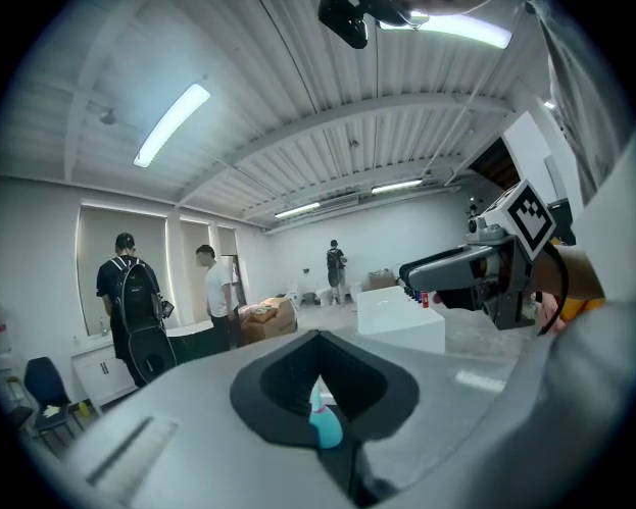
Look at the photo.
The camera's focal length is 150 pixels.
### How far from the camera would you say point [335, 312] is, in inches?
132.9 in or so.

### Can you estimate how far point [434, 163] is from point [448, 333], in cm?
Around 308.9 cm, point to point.

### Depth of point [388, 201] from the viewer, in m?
I'd say 3.803 m.

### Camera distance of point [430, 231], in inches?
Roughly 147.0 in from the viewpoint.

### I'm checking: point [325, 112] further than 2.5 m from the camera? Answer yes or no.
No.

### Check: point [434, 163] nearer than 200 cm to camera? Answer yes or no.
No.

